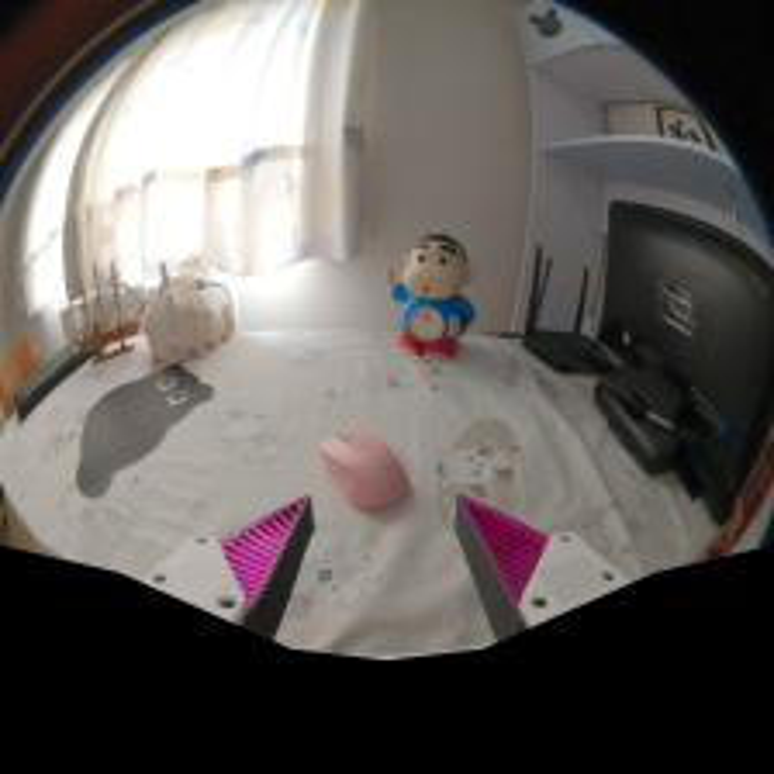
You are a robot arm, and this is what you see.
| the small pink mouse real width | 5.4 cm |
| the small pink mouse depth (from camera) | 27.9 cm |
